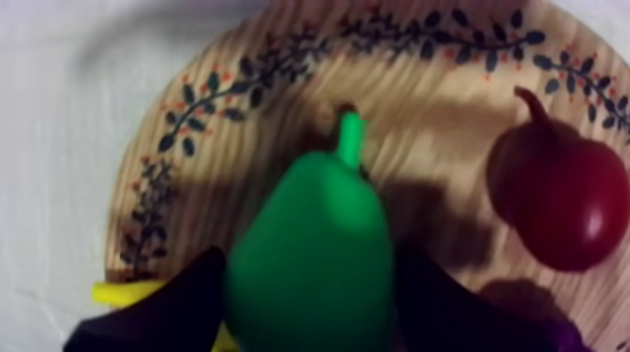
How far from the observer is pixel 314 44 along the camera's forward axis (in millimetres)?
122

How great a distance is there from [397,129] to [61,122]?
6.34 inches

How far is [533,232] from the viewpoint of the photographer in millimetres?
107

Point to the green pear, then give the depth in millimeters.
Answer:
(315, 254), 96 millimeters

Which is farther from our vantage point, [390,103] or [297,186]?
[390,103]

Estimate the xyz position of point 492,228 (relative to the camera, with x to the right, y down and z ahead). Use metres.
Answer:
(0.070, 0.021, 0.141)

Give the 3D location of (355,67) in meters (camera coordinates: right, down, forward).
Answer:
(0.011, -0.039, 0.125)

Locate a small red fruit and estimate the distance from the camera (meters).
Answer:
(562, 192), 0.097 meters

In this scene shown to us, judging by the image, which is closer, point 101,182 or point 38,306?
point 101,182

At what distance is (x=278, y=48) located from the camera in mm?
123

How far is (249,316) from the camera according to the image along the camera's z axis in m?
0.098

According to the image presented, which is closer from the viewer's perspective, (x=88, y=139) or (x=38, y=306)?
(x=88, y=139)

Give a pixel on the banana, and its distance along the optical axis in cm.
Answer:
(116, 293), 13.8 cm

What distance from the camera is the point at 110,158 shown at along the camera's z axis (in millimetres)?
150

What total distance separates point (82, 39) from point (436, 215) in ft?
0.591

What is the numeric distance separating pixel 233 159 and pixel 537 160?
0.111 metres

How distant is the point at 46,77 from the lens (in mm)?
143

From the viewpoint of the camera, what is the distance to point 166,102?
13.0 centimetres

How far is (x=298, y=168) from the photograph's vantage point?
0.110 metres
